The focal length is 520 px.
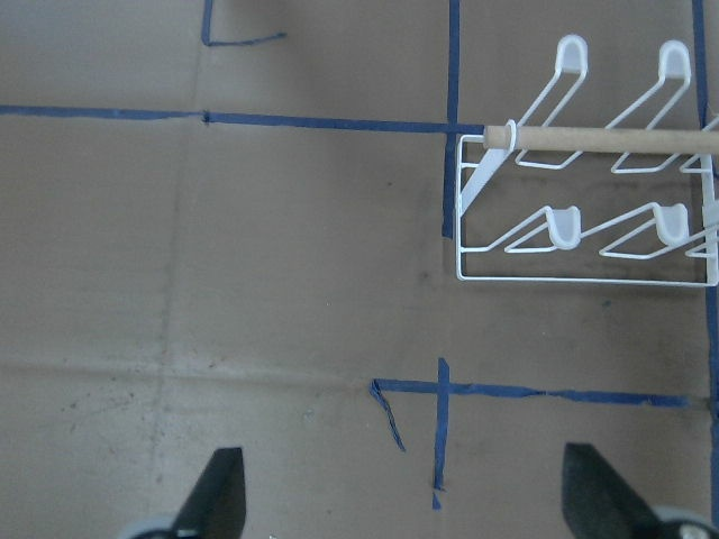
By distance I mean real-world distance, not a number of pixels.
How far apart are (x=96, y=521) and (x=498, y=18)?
0.59m

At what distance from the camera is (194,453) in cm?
46.2

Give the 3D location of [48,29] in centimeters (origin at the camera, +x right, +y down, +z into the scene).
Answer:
(-31.0, -23.8, 51.5)

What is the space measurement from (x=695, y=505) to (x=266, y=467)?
1.223 feet

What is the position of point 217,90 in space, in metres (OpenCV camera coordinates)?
(-0.139, -0.173, 0.504)

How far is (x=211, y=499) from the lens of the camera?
0.12m

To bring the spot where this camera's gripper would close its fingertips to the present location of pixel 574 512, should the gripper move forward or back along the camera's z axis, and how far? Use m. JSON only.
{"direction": "back", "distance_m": 0.023}

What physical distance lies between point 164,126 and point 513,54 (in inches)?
13.48

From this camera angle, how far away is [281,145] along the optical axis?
49.6cm

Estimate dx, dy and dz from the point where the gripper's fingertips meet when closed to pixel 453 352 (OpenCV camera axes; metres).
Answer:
(0.070, 0.016, 0.308)

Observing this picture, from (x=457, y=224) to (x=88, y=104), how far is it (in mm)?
373

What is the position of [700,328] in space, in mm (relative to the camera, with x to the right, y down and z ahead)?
(303, 53, 466)

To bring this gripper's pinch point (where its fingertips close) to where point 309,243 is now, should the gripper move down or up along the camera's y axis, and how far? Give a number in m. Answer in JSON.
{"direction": "up", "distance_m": 0.082}

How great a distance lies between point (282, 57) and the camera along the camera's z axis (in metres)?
0.51

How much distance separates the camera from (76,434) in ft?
1.53

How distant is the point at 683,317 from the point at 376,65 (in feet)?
1.20

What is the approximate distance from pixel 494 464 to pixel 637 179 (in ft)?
0.96

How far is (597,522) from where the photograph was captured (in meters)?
0.12

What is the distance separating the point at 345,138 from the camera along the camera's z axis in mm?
495

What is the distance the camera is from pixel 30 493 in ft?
1.51

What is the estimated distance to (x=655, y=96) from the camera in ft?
1.62

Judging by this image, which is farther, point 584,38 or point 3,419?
point 584,38

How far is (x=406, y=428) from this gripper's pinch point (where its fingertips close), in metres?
0.31

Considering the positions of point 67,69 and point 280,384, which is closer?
point 280,384

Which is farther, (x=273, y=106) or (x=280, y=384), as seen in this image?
(x=273, y=106)
